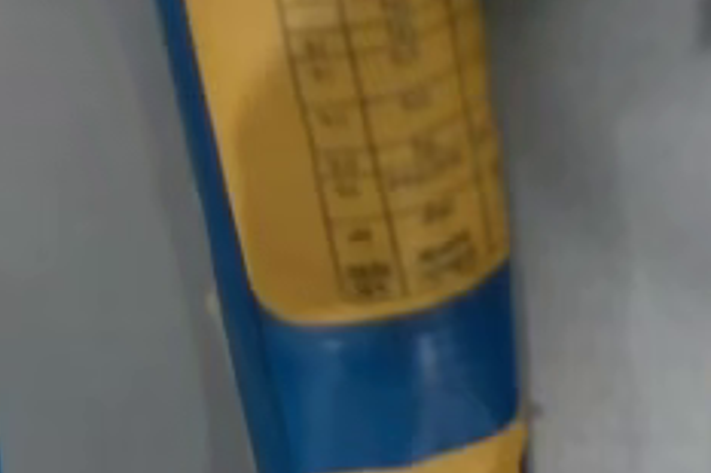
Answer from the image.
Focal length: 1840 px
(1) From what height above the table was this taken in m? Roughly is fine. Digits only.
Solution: 0.23
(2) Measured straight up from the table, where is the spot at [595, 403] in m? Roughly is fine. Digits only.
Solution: 0.00
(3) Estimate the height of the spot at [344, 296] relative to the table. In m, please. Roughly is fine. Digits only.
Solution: 0.03
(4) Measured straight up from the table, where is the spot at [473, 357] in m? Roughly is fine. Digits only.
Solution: 0.03
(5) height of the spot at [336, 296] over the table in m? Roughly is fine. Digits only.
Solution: 0.03
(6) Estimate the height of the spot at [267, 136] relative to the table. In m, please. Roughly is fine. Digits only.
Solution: 0.03
